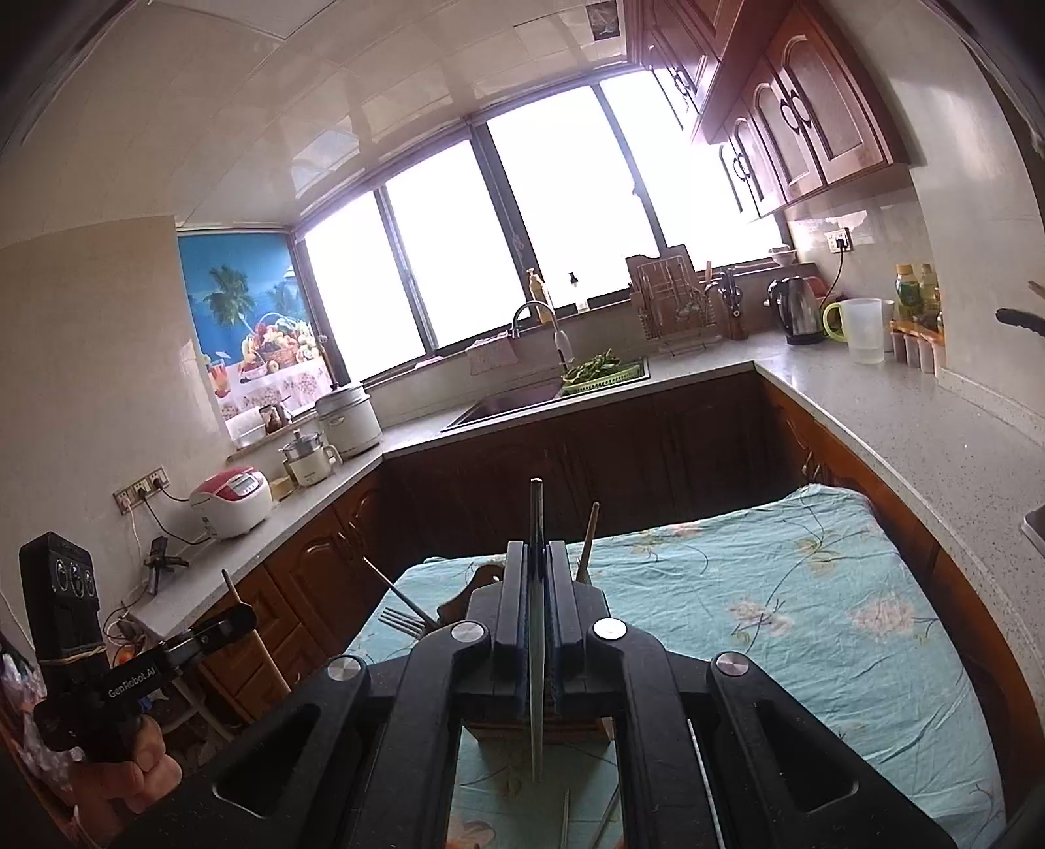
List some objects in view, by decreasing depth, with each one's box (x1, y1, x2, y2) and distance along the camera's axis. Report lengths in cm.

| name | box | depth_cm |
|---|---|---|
| condiment bottle | [527, 268, 554, 323] | 170.8 |
| green vegetable | [564, 349, 620, 385] | 142.1 |
| black electric kettle | [768, 276, 825, 345] | 105.6 |
| red and white rice cooker | [189, 466, 272, 539] | 104.5 |
| metal fork | [379, 608, 431, 640] | 55.2 |

